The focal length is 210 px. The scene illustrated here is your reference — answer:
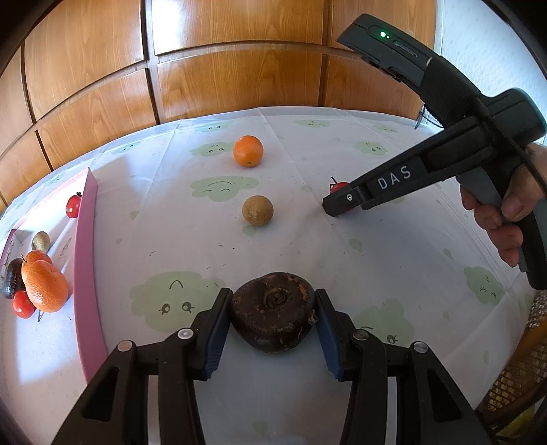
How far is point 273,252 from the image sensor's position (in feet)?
0.494

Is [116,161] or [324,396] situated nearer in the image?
[324,396]

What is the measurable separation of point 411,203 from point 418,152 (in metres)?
0.162

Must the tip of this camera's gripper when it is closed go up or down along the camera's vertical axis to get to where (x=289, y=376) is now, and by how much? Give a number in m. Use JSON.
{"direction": "down", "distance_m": 0.038}

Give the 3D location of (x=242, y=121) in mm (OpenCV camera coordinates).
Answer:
(-54, -214, 338)

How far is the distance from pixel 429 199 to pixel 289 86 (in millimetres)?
385

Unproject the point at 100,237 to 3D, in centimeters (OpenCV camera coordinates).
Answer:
(-16.7, -0.2, 15.4)

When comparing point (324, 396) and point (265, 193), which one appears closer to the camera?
point (324, 396)

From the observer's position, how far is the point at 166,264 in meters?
0.140

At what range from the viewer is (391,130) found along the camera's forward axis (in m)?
0.371

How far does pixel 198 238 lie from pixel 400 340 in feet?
0.534

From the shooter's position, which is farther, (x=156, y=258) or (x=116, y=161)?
(x=116, y=161)

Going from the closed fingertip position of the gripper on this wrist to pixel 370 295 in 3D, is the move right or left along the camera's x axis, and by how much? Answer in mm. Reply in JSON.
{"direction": "right", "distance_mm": 66}

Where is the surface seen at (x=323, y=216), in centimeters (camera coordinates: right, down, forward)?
(4.4, -1.9, 17.7)

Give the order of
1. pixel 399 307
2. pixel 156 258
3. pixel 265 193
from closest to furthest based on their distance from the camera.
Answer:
pixel 399 307 → pixel 156 258 → pixel 265 193

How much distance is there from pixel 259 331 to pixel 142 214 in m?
0.161

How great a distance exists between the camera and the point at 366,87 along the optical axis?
0.407m

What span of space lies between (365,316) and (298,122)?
341mm

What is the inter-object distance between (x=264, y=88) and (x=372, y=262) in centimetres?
43.5

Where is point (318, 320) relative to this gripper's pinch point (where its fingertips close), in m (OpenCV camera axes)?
(0.024, 0.008, -0.029)

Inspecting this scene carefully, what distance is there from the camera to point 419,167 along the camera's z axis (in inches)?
2.75

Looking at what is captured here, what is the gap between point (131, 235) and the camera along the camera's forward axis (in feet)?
0.517

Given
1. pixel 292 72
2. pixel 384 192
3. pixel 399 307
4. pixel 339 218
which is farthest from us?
pixel 292 72

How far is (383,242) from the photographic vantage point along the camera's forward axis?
0.158 metres

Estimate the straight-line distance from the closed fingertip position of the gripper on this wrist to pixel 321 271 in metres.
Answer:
0.038

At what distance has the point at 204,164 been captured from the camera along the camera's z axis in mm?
236

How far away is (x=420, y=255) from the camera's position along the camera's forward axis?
0.488 feet
